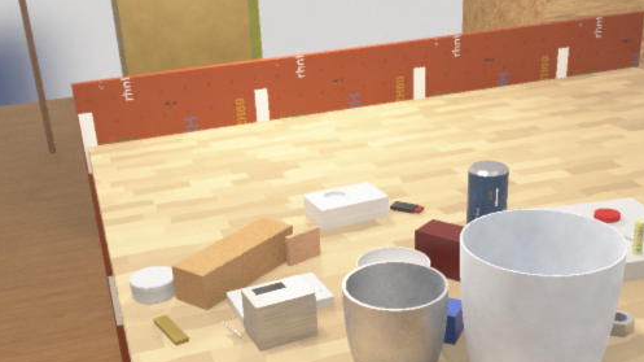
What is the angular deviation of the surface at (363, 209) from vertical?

1 deg

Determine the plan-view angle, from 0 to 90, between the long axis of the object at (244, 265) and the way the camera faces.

37 deg

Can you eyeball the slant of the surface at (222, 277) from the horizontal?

90 deg

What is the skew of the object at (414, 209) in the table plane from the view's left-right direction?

31 deg

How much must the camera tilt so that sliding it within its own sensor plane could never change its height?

70 deg

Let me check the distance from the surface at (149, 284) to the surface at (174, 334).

10.7 centimeters

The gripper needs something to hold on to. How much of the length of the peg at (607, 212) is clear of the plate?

0.8 centimeters

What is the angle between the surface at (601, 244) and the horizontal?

88 deg

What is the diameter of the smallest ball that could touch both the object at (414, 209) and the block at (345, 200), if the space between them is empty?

1.4 centimeters

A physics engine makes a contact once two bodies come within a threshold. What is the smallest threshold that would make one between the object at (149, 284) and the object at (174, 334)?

4.3 centimeters

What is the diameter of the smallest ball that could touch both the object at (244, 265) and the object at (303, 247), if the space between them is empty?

0.7 centimeters

